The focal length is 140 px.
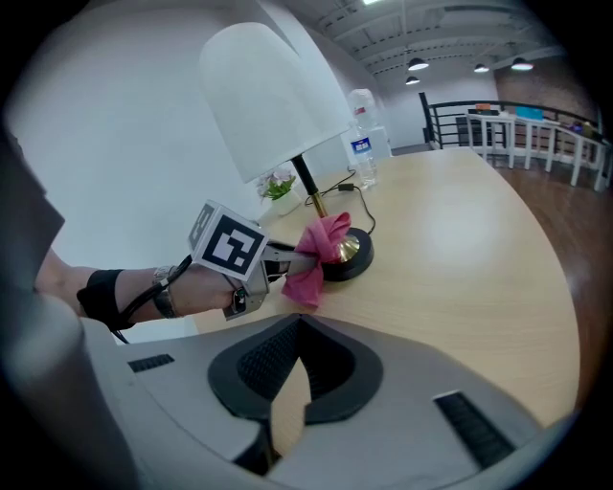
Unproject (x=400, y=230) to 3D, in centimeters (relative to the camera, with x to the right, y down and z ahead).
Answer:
(20.6, -2.1, 26.9)

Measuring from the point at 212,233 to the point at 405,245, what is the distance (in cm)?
30.6

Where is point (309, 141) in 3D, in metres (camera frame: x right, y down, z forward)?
(0.006, -0.092, 0.118)

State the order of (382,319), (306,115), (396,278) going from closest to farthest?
(306,115)
(382,319)
(396,278)

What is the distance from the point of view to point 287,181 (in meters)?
0.594

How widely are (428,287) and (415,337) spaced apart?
0.248 feet

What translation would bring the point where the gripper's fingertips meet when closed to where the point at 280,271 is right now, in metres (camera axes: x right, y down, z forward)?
(-0.028, -0.005, 0.107)

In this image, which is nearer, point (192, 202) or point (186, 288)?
point (186, 288)

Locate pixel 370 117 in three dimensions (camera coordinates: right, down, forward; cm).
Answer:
(75.8, -139.6, 124.7)

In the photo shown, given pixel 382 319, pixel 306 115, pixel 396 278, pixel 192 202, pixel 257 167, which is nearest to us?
pixel 306 115

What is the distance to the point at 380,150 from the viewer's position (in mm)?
1416

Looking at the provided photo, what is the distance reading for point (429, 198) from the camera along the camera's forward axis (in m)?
0.291

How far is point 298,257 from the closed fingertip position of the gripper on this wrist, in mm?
123

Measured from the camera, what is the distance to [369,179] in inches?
18.68

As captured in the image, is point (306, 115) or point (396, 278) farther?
point (396, 278)

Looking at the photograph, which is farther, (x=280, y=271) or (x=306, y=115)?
(x=280, y=271)

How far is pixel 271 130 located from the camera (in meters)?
0.115

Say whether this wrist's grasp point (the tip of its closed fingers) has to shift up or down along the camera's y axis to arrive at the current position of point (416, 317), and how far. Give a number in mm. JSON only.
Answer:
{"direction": "down", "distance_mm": 49}

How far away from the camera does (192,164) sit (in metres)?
0.521

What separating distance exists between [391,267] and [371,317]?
0.093m

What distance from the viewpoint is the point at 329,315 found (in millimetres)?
210

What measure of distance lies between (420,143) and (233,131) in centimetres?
568.8

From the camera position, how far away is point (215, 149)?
0.589 m

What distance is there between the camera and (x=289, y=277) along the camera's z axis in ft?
0.827

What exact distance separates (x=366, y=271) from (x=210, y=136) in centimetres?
88.1

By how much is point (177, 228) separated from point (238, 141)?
0.598 meters

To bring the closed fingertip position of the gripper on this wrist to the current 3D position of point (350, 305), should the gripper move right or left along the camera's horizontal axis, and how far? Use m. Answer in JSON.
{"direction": "right", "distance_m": 0.080}
